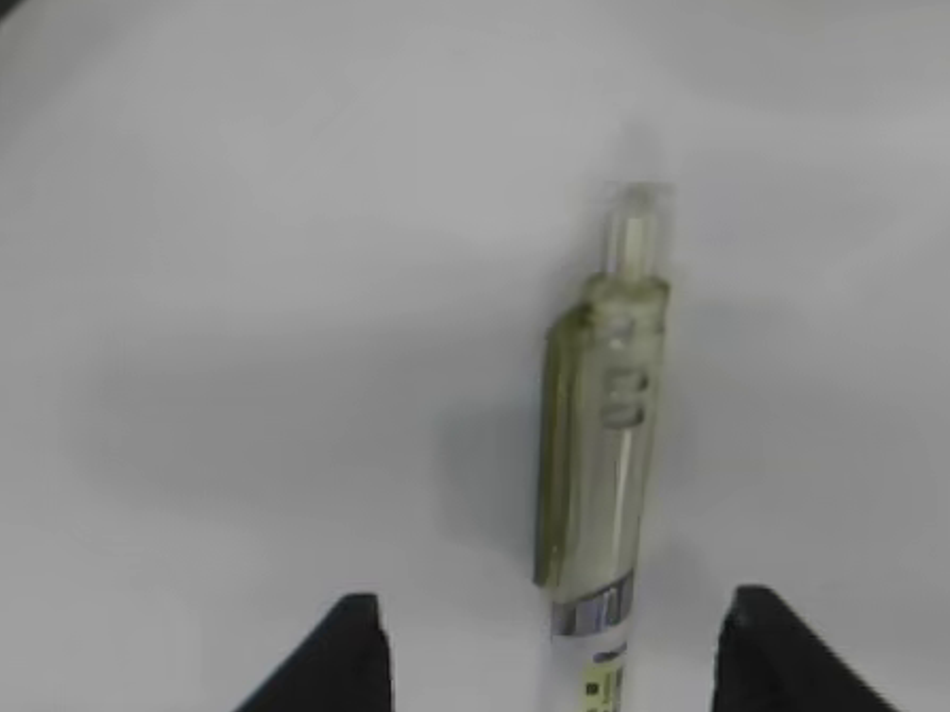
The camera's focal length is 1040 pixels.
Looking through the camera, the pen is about 14.6 cm away.
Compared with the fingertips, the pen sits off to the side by 0.7 cm to the right.
